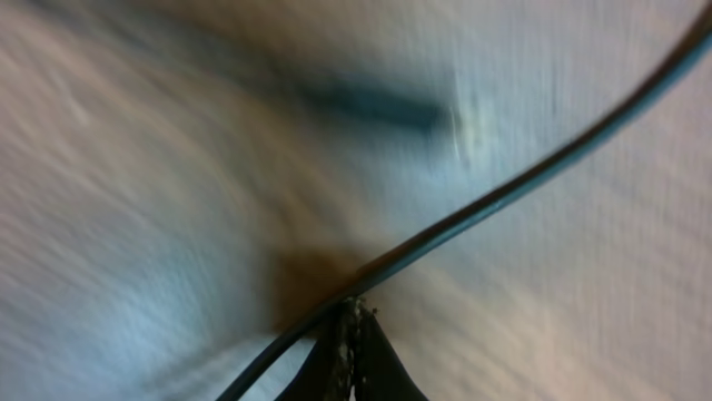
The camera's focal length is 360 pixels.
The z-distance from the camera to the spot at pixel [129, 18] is 81 millimeters.
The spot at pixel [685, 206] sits 104 millimeters from the camera.
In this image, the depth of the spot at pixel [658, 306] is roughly 110 millimeters.
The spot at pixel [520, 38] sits 91 millimeters from the camera.
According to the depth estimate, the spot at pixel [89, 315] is 93 millimeters from the camera.
